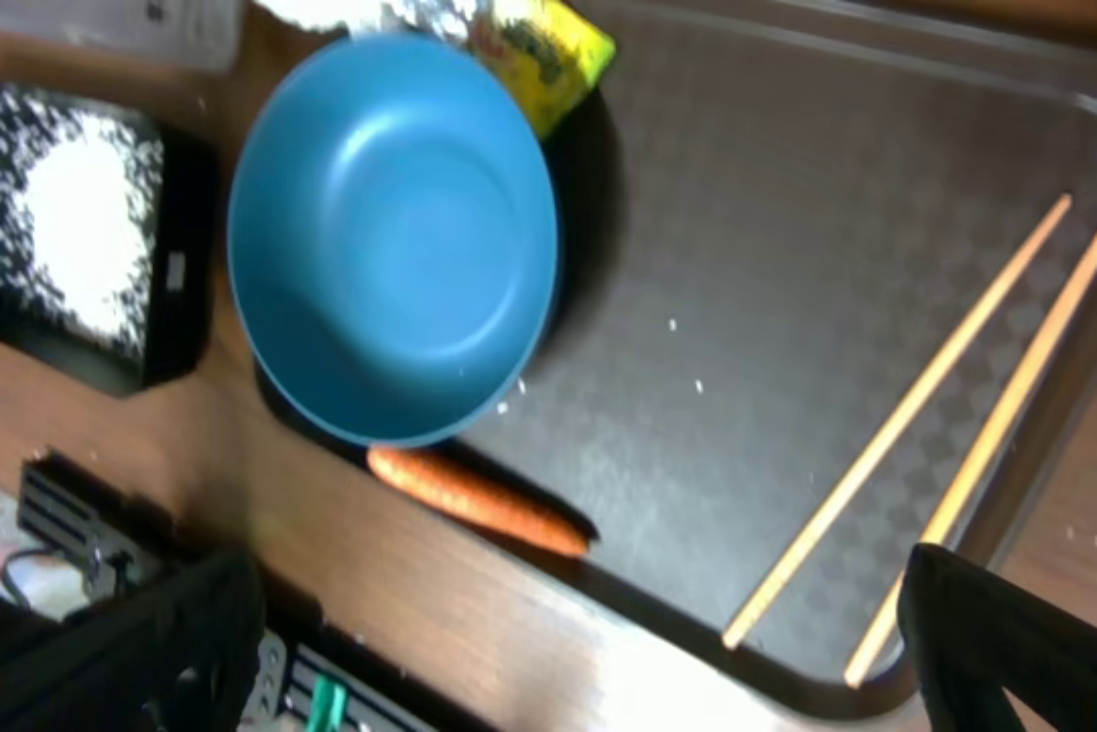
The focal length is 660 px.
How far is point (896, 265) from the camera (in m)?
0.282
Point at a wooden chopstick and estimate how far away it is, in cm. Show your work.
Pixel: (970, 326)
Edge pixels: (725, 645), (1069, 197)
Span in pixels = sqrt((1069 - 725)^2 + (645 - 197)^2) = 565 px
True span ≈ 24.8 cm
Distance from the camera = focal length * true span / span in pixels = 660 * 24.8 / 565 = 29.0 cm
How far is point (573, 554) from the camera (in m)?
0.345
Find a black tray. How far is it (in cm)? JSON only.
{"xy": [821, 153], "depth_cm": 28.9}
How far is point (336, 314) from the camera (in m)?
0.391
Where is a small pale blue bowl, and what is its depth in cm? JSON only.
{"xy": [393, 212], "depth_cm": 37.4}
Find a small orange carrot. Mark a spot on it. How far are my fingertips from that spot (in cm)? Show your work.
Where the fingertips would meet: at (563, 605), depth ≈ 9.5 cm
Small orange carrot: at (415, 470), depth ≈ 36.0 cm
Ahead = object depth - fingertip depth = 36.0 - 9.5 = 26.5 cm
Right of the fingertips ≈ -8.1 cm
Down from the fingertips ≈ 2.4 cm
Straight-line distance = sqrt(ahead^2 + right^2 + down^2) = sqrt(26.5^2 + (-8.1)^2 + 2.4^2) = 27.8 cm
